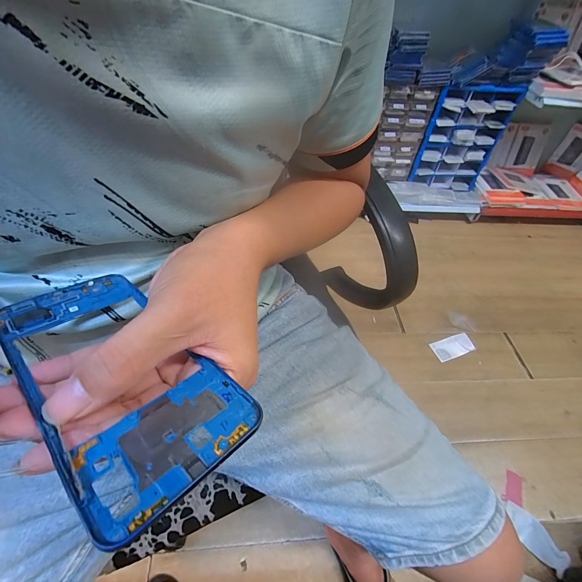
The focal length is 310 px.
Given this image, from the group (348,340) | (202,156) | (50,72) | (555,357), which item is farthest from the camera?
(555,357)

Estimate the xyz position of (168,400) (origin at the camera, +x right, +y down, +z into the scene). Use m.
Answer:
(-0.059, 0.053, 0.150)

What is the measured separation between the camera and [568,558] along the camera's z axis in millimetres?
728

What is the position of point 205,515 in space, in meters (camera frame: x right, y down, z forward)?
(-0.109, 0.285, 0.394)

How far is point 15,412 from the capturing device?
0.134 meters

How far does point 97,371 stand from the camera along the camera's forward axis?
133 millimetres

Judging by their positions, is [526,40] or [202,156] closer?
[202,156]

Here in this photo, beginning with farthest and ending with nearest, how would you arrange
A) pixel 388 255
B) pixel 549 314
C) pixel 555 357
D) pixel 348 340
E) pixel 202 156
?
pixel 549 314 → pixel 555 357 → pixel 388 255 → pixel 348 340 → pixel 202 156

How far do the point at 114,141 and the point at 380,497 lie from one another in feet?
1.271

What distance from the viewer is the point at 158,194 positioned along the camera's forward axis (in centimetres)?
21.8

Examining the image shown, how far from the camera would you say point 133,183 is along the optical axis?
0.207 meters

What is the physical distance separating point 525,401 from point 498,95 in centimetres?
126.7

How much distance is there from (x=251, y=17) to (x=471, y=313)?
4.291 feet

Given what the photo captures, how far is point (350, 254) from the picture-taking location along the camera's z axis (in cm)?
143.3

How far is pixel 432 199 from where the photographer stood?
1.525 metres

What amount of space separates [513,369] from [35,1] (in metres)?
1.337

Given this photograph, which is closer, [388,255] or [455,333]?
[388,255]

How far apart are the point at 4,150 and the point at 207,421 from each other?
0.184m

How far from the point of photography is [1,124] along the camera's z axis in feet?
0.534

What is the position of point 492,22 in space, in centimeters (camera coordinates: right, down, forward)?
(83.7, -111.9, 129.2)

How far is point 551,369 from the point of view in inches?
41.33

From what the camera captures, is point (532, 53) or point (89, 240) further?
point (532, 53)

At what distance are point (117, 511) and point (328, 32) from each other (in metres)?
0.263
